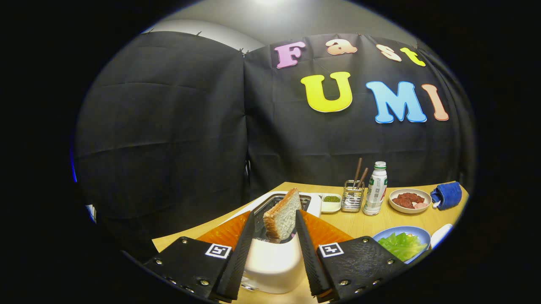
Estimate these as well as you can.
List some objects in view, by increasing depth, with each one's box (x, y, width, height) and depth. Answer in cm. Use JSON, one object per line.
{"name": "white bottle", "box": [363, 161, 24, 55], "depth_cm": 33.2}
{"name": "metal wire utensil holder", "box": [341, 180, 24, 32], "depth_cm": 40.9}
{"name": "yellow letter u", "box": [301, 72, 51, 40], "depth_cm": 75.5}

